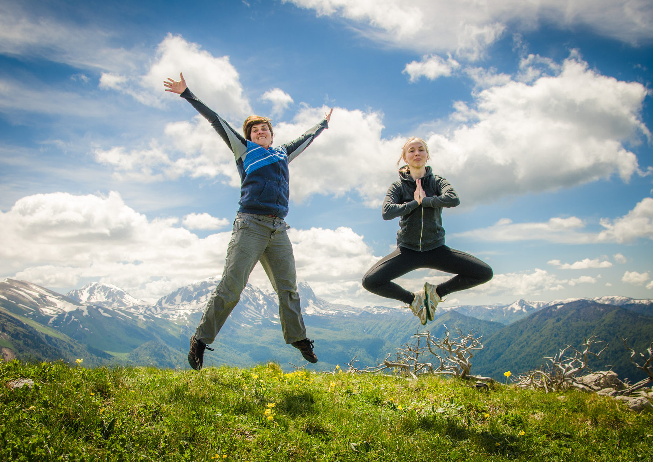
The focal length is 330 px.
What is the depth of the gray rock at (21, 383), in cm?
378.5
